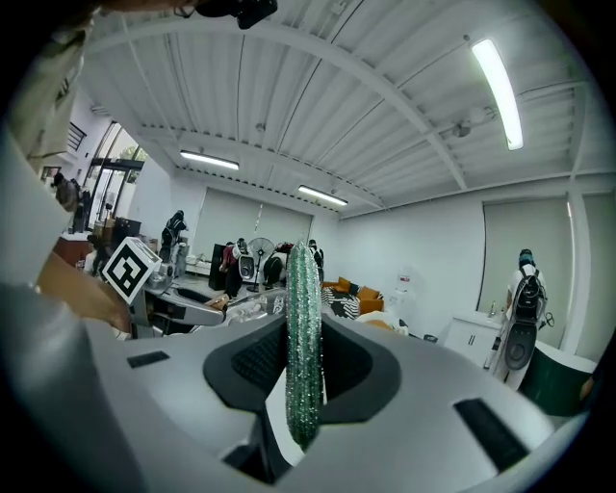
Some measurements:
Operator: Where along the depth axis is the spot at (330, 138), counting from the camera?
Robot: Roughly 6.0 feet from the viewpoint.
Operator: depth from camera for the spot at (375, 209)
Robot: Looks like 11.9 feet.
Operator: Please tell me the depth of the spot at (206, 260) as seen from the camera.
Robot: The depth is 12.6 feet.
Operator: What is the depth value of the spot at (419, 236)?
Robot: 8.3 feet from the camera.
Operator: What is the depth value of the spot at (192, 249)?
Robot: I'd estimate 12.1 feet.
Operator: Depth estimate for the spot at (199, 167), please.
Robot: Somewhere near 10.4 feet.
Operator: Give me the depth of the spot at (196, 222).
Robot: Somewhere near 12.2 feet.
